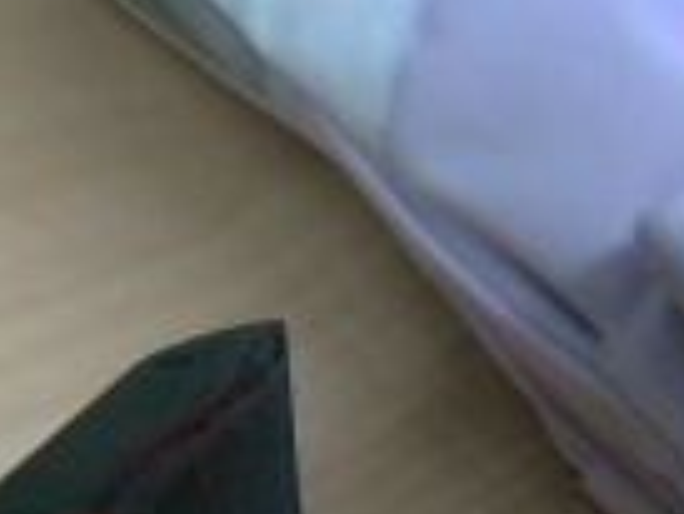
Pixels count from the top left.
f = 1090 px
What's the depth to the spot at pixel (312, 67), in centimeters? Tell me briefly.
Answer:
About 11.9 centimetres from the camera.
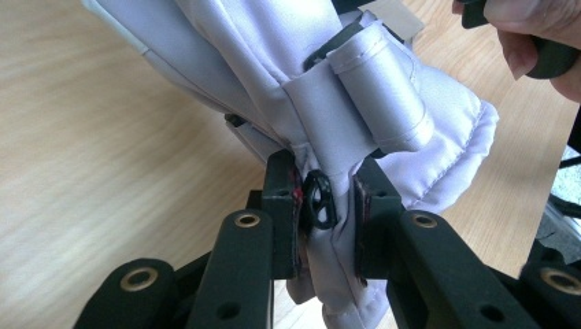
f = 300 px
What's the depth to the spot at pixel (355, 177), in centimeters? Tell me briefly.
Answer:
About 8.8 centimetres from the camera.
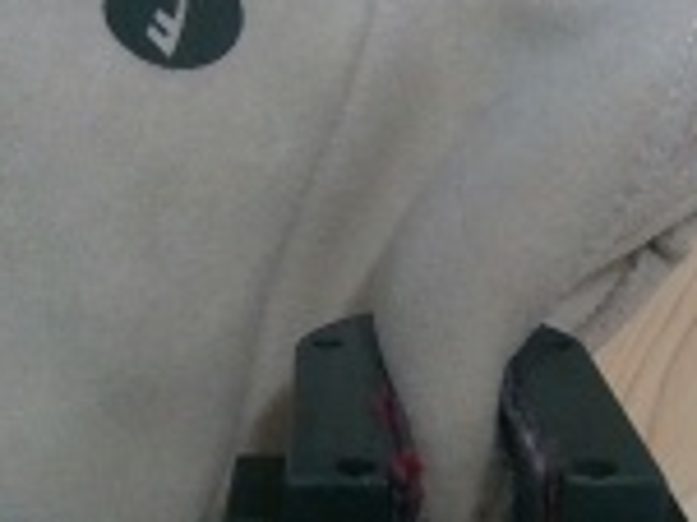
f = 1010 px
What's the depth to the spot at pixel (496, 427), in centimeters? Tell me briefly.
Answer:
About 9.2 centimetres from the camera.
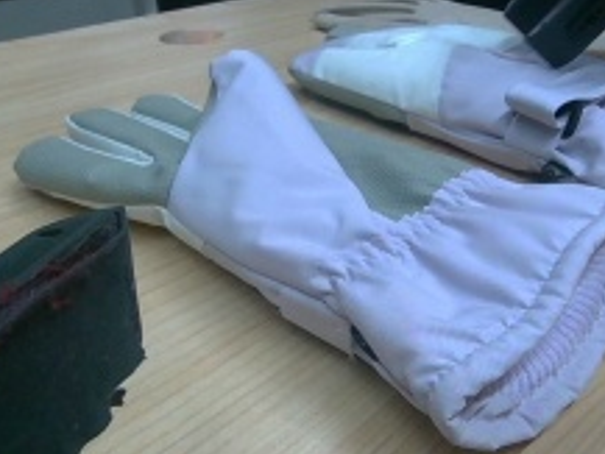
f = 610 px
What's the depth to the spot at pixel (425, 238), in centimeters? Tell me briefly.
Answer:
About 17.8 centimetres from the camera.
